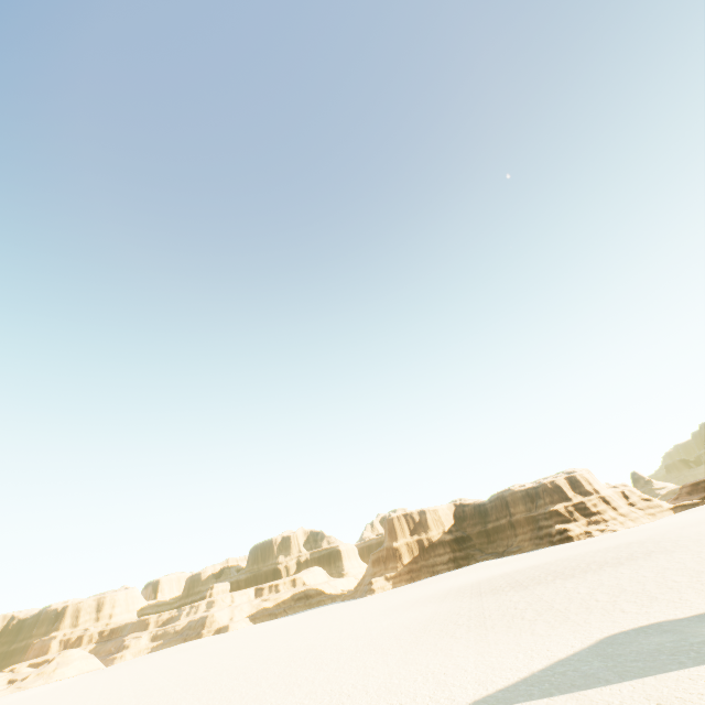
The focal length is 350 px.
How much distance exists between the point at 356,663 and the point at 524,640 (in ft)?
29.2

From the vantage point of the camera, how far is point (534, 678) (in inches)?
400

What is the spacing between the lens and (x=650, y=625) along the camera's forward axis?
39.1 feet

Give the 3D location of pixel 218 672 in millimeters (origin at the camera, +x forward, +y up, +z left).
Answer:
(27781, -25220, 10548)

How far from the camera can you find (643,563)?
2467 cm

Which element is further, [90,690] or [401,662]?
[90,690]

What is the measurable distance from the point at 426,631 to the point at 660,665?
15.8 meters

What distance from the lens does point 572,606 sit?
1767 cm

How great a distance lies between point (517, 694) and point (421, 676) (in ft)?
16.4

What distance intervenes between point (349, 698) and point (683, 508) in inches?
3679

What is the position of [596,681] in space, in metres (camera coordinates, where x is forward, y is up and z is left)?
(8.91, -8.31, -6.16)

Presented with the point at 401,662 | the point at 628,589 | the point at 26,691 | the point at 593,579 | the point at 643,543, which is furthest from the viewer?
the point at 26,691

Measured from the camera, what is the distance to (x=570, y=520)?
7362 centimetres

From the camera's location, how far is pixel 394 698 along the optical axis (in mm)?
11516

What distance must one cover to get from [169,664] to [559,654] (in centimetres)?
5627

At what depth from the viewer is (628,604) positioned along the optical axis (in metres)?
15.3

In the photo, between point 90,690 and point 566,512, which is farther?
point 566,512

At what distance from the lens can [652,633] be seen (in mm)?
11070

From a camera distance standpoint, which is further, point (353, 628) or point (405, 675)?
point (353, 628)

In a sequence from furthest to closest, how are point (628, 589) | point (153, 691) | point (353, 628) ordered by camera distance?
point (353, 628) → point (153, 691) → point (628, 589)

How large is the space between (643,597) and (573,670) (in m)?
9.01

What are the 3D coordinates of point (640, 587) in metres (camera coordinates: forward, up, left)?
(17.70, -11.81, -14.47)

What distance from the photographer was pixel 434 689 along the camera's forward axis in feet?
37.5
